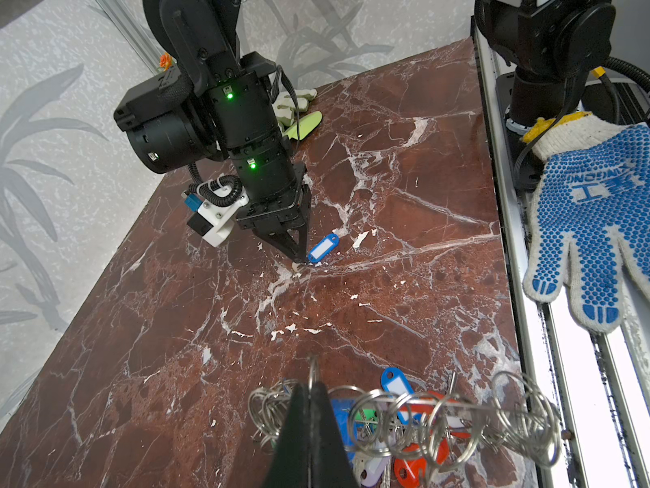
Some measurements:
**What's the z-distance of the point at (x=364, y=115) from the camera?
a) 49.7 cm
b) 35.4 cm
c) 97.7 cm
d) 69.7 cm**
a

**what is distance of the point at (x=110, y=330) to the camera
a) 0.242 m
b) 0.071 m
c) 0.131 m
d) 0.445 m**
d

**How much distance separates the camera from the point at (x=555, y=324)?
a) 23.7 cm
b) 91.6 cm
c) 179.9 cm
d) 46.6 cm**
a

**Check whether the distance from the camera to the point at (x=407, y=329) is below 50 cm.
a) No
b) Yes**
b

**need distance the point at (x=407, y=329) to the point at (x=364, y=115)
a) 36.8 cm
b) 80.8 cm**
a

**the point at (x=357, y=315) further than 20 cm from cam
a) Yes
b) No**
a

